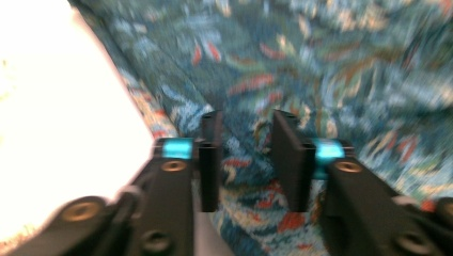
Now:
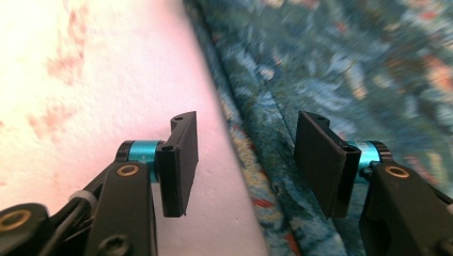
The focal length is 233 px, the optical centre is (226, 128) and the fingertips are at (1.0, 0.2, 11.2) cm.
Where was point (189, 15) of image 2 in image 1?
[88, 24]
